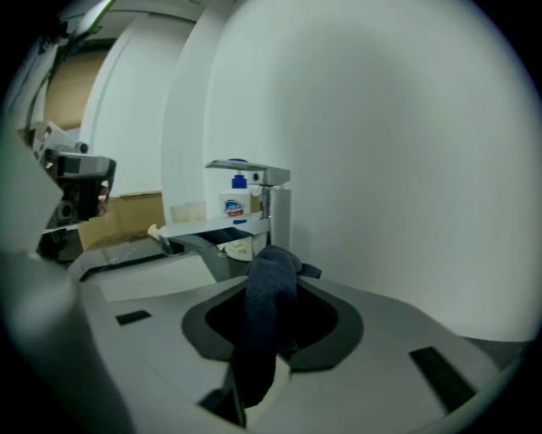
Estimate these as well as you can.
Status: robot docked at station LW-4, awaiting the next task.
> Camera distance of the spot at pixel (175, 111)? Give it in inches. Leave out the unit.
16.3
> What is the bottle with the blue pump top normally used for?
It is normally used for dispensing liquid soap for washing hands.
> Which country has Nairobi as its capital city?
Kenya
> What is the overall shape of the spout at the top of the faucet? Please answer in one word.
Flat
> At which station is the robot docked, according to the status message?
Station LW-4
> From the camera's point of view, is the spot at pixel (326, 264) or the spot at pixel (278, 177) farther away?
spot at pixel (326, 264)
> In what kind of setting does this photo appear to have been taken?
It appears to have been taken indoors, in a washing area beside plain white walls.
> Estimate the distance from the camera to the faucet at (264, 204). Give it in inches. Leave out the unit.
6.0
